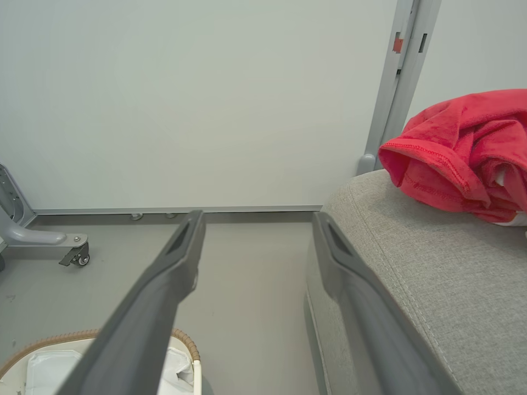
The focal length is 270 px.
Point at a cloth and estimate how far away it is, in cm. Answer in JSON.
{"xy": [516, 130], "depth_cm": 22.4}
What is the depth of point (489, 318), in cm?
20.4
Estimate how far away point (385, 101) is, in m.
0.609
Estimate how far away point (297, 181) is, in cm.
72.9
